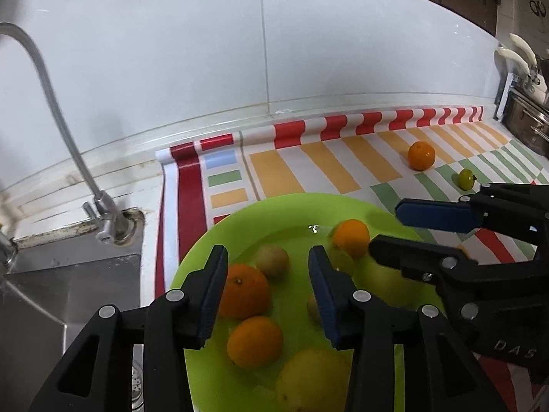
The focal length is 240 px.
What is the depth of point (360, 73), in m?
0.301
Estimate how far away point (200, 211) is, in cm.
24.7
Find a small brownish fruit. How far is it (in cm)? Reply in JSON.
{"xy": [272, 260], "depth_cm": 17.2}
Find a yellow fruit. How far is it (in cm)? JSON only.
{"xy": [309, 384], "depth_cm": 8.6}
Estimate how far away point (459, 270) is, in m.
0.068
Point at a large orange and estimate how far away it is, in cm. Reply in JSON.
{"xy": [245, 295], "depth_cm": 14.1}
